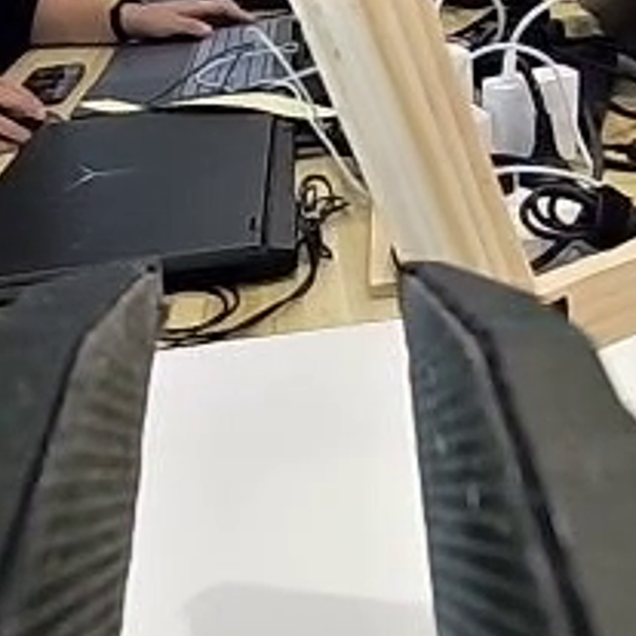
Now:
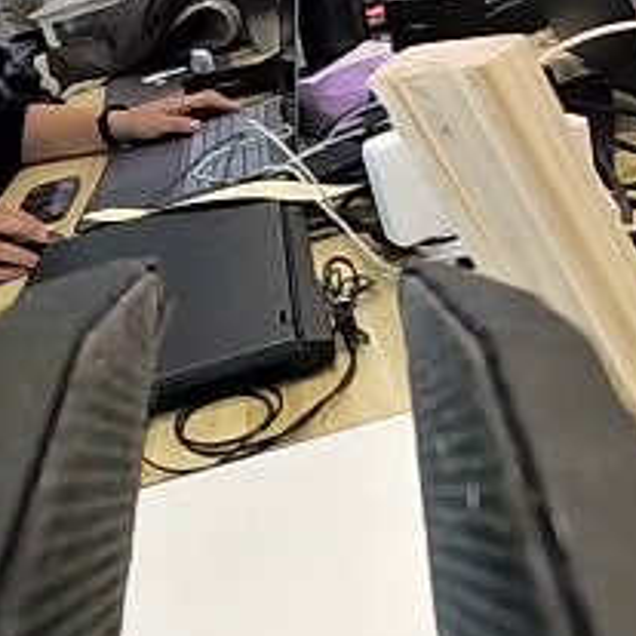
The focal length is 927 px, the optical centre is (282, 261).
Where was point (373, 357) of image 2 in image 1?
[332, 272]
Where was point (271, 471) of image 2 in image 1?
[219, 362]
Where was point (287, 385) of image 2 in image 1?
[245, 286]
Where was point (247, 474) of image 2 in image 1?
[194, 361]
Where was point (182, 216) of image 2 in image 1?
[176, 117]
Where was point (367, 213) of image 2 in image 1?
hidden
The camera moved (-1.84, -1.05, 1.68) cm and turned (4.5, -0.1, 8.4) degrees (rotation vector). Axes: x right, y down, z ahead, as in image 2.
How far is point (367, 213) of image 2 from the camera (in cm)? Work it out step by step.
Same point in image 1: hidden, so can't triangulate
Depth ≈ 77.8 cm
